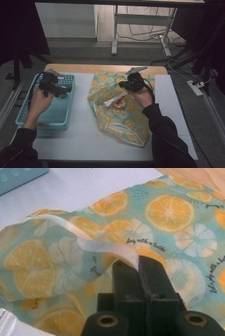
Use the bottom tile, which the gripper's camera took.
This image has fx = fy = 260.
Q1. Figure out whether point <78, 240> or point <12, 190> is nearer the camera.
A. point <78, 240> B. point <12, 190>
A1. A.

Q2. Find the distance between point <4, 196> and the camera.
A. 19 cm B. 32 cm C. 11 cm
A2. B.

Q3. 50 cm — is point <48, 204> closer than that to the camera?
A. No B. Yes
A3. B.

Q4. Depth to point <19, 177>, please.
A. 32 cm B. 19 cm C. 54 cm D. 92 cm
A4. A.

